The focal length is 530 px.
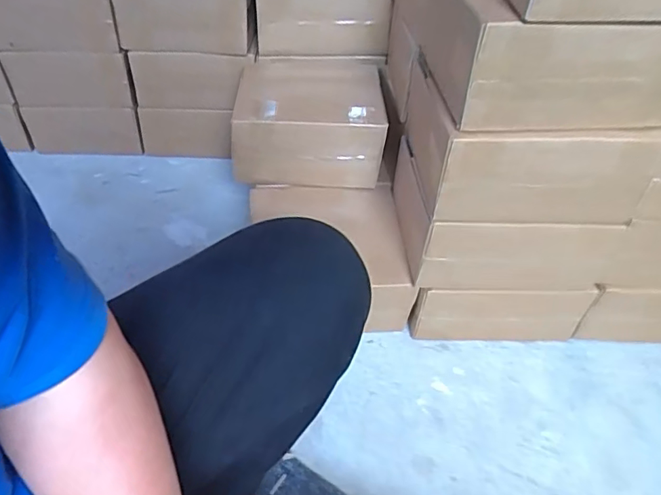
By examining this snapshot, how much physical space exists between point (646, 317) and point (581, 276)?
0.521 ft

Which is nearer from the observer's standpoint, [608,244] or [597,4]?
[597,4]

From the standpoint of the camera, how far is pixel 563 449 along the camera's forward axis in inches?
30.52

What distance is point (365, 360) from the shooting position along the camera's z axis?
0.87 m

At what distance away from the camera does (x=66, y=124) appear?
1186mm

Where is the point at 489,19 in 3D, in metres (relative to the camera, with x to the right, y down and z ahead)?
(0.157, -0.228, 0.565)

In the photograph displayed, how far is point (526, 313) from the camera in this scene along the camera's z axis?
33.67 inches

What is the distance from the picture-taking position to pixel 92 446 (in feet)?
0.91

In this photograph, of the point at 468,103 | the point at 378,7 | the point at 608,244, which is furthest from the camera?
the point at 378,7

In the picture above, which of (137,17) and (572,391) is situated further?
(137,17)

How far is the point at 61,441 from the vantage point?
0.881 feet

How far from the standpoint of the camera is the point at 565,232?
734 mm

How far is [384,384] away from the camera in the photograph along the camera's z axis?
2.756 feet

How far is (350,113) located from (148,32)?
437mm

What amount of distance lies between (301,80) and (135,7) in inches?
14.26

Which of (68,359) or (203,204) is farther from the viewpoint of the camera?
(203,204)

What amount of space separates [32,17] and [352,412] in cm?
98.2

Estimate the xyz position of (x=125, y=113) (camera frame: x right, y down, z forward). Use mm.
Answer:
(-462, -301, 1154)

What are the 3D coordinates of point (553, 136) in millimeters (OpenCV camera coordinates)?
(252, -126, 646)

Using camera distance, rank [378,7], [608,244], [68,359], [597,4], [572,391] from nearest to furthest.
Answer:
[68,359]
[597,4]
[608,244]
[572,391]
[378,7]

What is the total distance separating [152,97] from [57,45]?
0.683 ft

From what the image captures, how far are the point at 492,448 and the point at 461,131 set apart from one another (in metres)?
0.45

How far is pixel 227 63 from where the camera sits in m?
1.03
